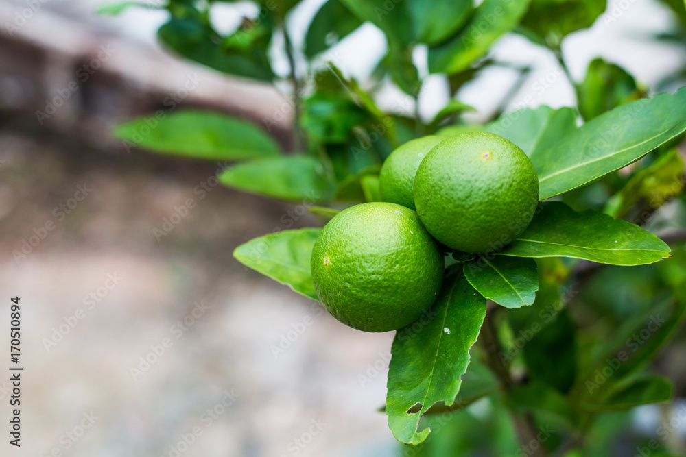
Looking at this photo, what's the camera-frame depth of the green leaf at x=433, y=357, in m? 0.243
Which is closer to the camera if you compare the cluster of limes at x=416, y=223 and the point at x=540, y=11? cluster of limes at x=416, y=223
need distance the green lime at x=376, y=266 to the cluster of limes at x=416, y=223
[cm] 2.6
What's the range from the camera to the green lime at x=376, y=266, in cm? 23.9
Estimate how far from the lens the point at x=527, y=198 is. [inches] 9.4
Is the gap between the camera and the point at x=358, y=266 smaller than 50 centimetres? yes
